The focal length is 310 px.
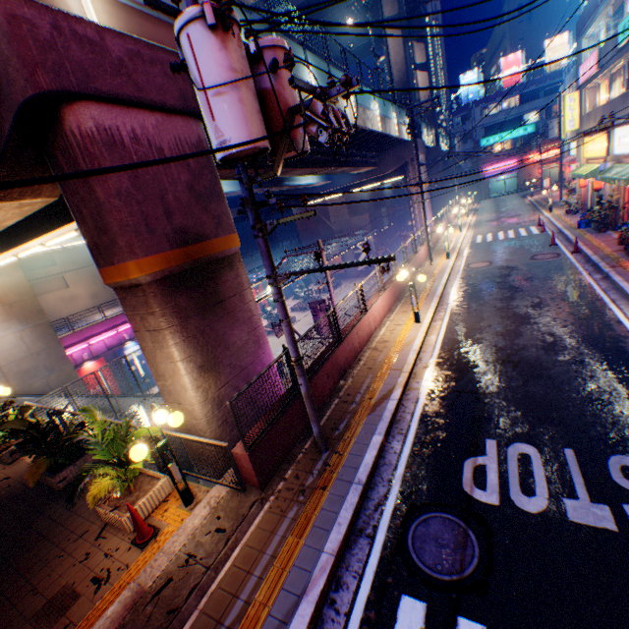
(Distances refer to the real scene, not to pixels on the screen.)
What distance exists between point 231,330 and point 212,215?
9.67 feet

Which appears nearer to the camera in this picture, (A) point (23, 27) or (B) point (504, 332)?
(A) point (23, 27)

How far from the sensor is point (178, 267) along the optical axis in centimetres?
697

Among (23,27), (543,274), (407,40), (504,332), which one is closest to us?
(23,27)

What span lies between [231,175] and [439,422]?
47.7 ft

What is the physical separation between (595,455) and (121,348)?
2960 cm

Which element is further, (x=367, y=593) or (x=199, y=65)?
(x=367, y=593)

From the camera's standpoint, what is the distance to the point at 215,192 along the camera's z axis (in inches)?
315

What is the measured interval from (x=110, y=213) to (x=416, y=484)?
7.81 metres

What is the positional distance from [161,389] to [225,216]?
468cm

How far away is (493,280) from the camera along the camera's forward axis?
15.7 meters

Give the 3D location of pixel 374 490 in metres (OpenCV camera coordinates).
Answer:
(1.18, 3.45, 6.15)

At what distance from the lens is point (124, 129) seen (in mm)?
6094

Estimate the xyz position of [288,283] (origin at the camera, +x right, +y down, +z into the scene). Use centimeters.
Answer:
(-201, -239, 2431)

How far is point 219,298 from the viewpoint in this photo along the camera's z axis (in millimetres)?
7984

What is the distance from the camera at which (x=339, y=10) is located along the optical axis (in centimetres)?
3341

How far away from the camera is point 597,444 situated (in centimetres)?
593

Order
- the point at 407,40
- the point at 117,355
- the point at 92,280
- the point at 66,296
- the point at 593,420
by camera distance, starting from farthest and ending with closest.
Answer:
the point at 92,280 → the point at 66,296 → the point at 407,40 → the point at 117,355 → the point at 593,420

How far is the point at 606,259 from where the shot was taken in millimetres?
14016

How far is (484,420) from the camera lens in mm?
7199

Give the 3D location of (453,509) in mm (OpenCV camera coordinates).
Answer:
(2408, 3378, 5445)

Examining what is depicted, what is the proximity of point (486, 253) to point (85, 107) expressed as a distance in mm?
22039

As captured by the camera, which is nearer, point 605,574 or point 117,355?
point 605,574
